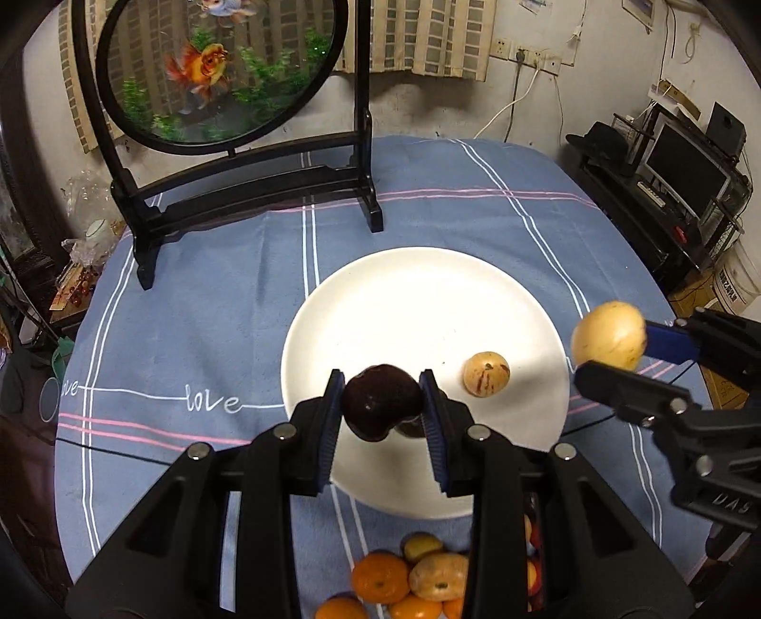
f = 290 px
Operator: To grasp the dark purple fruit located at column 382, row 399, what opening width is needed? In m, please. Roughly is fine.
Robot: That'd be about 0.03 m.
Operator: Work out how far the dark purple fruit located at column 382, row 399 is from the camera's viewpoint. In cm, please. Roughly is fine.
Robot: That's 11 cm.
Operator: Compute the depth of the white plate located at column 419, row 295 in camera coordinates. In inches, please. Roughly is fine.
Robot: Depth: 12 in.
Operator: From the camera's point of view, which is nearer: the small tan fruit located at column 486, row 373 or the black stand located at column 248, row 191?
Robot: The small tan fruit, by the look of it.
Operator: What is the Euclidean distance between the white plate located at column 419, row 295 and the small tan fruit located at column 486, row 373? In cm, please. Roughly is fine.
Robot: About 11 cm, straight-line.
